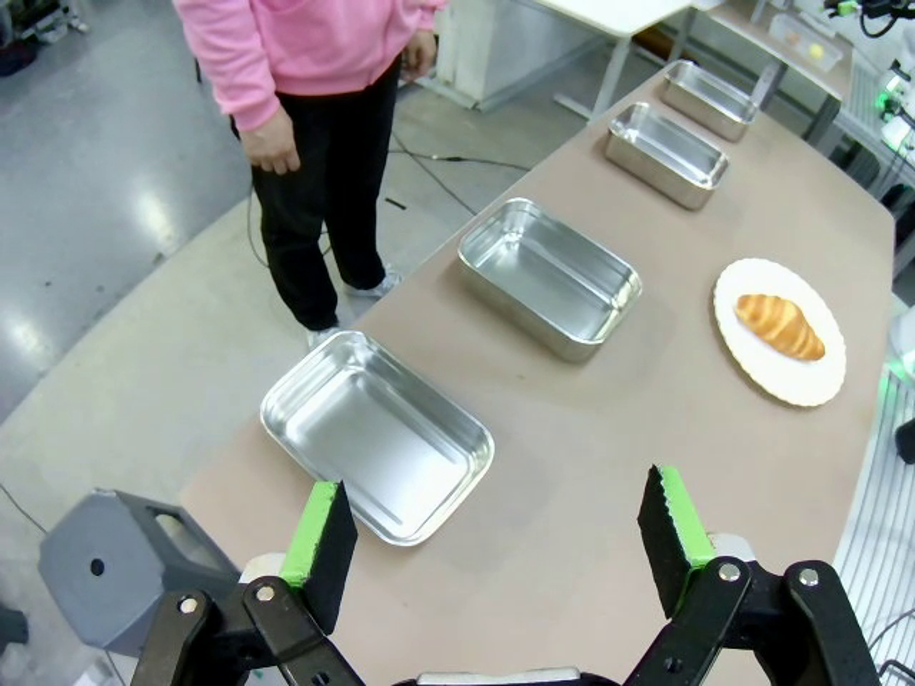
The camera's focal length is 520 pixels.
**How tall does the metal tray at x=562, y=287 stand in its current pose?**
0.055 meters

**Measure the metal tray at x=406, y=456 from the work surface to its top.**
0.050 meters

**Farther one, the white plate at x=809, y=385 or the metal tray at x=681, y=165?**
the metal tray

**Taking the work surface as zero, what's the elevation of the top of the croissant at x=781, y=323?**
0.047 meters

